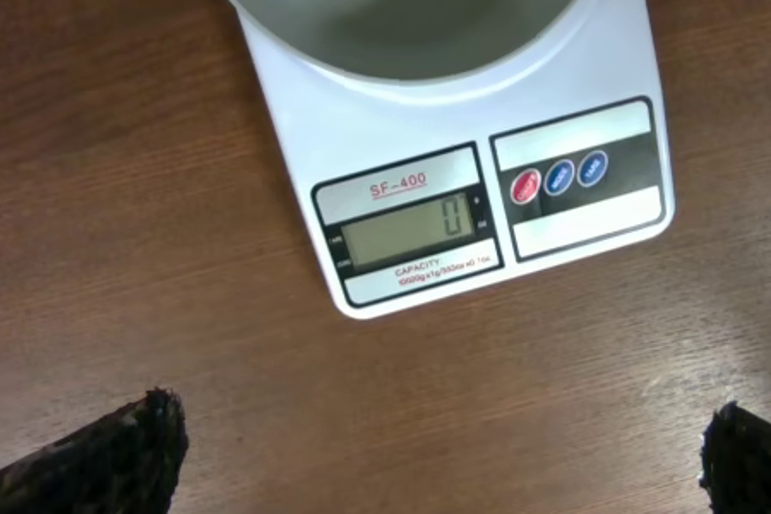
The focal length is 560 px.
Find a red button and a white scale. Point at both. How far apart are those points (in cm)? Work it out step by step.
Red button: pixel (528, 182), depth ≈ 22.9 cm
White scale: pixel (463, 192), depth ≈ 22.7 cm
Gap across the image ≈ 2.7 cm
Depth gap = 22.9 - 22.7 = 0.2 cm
Straight-line distance = sqrt(gap across the image^2 + depth gap^2) = sqrt(2.7^2 + 0.2^2) = 2.7 cm
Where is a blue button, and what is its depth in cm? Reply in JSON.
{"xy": [593, 165], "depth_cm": 23.0}
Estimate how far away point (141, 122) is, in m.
0.228
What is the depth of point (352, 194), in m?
0.221
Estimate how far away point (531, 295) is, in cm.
25.9
